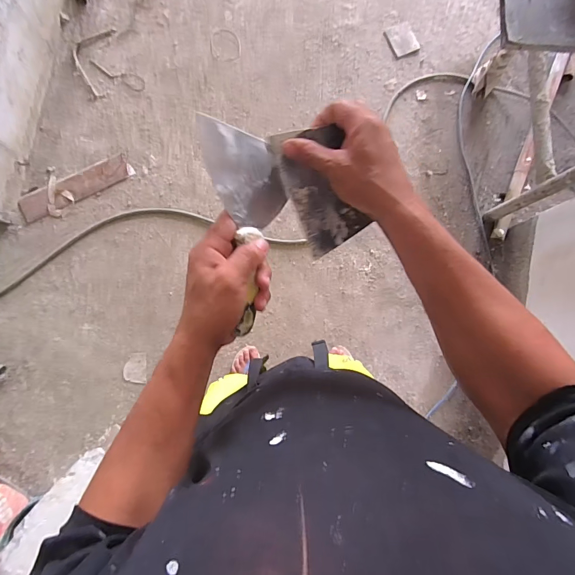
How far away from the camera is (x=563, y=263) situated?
45.59 inches

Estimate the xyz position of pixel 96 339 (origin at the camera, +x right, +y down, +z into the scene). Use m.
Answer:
(-0.754, 0.203, 1.417)

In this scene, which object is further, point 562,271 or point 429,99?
point 429,99

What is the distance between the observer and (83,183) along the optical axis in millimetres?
1464

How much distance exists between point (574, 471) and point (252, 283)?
0.286 meters

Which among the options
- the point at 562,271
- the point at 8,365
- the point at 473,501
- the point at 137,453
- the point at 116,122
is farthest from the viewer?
the point at 116,122

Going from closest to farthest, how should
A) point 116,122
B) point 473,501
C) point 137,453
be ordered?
point 473,501 < point 137,453 < point 116,122

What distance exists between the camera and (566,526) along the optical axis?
18.8 centimetres

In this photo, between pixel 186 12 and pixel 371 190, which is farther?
pixel 186 12

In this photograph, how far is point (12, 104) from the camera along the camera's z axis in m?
1.340

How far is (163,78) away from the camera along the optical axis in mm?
1539

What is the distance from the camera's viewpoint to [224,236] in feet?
1.165

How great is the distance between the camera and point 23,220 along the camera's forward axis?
4.731 feet

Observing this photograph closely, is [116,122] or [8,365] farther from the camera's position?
[116,122]

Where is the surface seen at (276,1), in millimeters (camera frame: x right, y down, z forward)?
(-47, -1253, 1576)

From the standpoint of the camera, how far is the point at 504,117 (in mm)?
1502

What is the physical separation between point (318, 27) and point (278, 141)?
5.064 ft

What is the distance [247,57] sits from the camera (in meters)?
1.544

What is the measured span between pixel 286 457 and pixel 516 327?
221 mm

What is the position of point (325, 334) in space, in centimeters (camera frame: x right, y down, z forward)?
(15.1, 18.8, 144.3)

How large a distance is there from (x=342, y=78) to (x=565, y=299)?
1.203m

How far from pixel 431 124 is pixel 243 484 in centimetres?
164.8

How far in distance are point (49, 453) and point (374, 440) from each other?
1.538m
